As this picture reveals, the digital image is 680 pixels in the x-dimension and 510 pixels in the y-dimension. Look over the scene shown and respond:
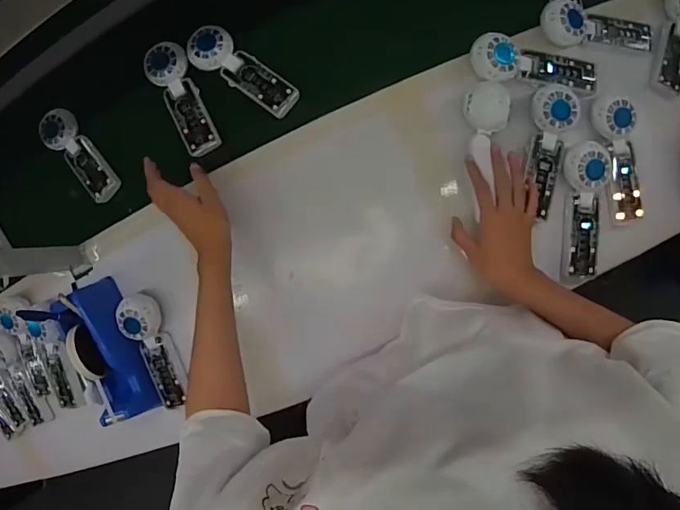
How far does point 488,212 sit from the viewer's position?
1.815ft

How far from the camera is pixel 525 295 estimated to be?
1.738ft

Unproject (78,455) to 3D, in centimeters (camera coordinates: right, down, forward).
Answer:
(-43.4, 33.7, 70.7)

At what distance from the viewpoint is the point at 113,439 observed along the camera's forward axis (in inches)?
27.28

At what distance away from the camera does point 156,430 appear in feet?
2.288

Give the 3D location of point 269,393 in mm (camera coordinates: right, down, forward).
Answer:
(-97, 192, 674)

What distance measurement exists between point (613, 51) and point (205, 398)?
64.6cm

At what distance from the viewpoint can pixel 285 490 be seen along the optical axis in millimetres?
323

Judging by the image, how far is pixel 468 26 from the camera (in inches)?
23.48

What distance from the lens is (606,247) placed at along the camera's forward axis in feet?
1.878

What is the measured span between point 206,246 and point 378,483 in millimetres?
358

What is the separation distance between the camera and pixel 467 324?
505 millimetres

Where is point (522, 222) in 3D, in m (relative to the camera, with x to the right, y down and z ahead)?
(0.210, -0.037, 0.551)

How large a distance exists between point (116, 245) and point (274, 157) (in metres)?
0.265

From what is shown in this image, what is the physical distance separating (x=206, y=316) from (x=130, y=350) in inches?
7.74

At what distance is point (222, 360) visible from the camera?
0.501 metres
